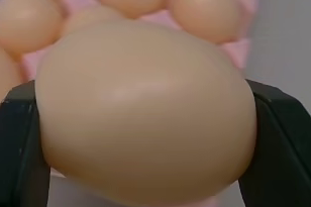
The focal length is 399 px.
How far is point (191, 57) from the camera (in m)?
0.08
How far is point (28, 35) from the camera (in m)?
0.19
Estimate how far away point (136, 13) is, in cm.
21.1
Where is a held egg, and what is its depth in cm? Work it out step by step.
Location: (146, 111)
Edges: (39, 112), (255, 112)
Apparent size = 255 − 39 = 216 px
True size ≈ 4.3 cm
Distance from the camera = focal length × true size ÷ apparent size = 399 × 4.3 ÷ 216 = 7.9 cm
